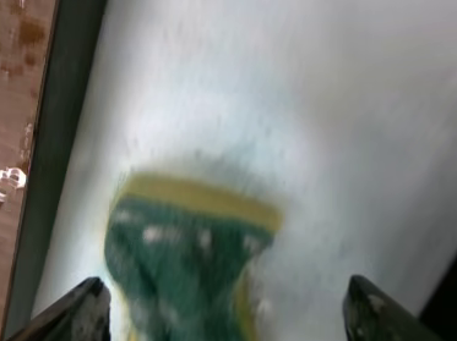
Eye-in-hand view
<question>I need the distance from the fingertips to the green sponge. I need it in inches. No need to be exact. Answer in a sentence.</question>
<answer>Measured at the fingertips, my distance to the green sponge is 2 inches.</answer>
